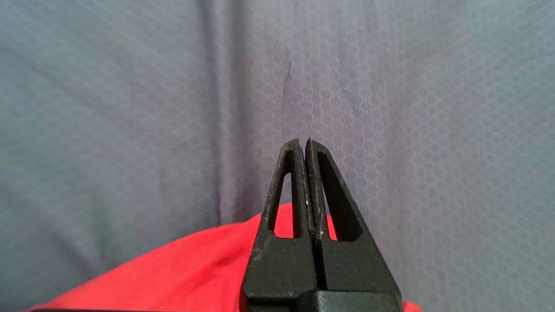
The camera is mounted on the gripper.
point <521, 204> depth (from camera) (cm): 20
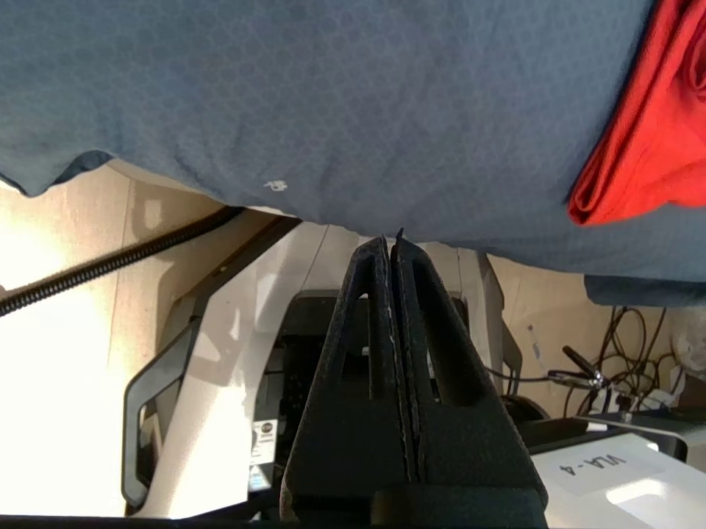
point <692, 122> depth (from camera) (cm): 27
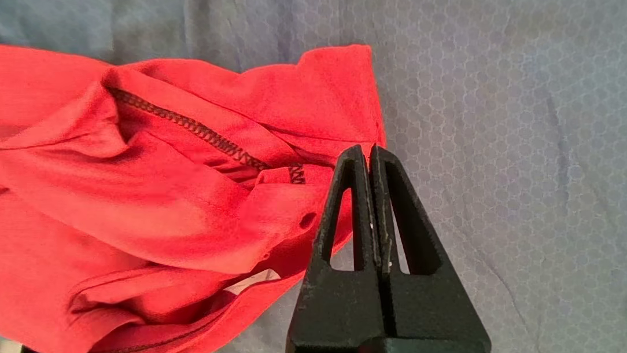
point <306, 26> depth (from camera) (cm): 20
